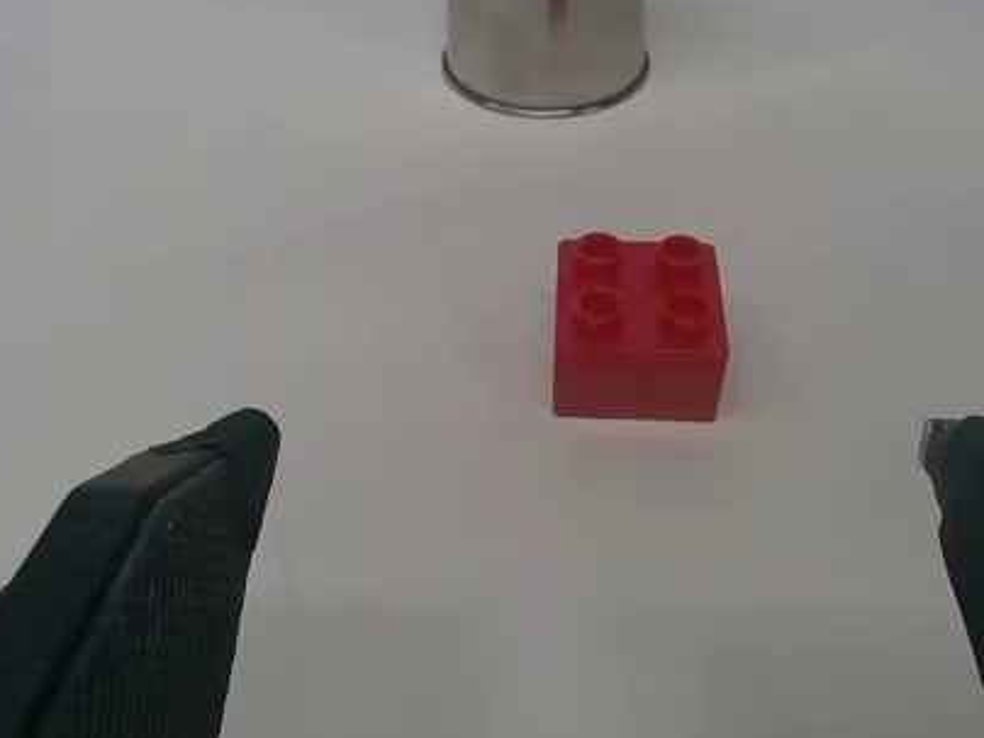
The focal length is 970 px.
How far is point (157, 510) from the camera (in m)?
0.07
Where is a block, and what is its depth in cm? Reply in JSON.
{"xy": [641, 303], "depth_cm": 17.0}
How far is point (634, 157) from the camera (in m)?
0.23
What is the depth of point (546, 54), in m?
0.23
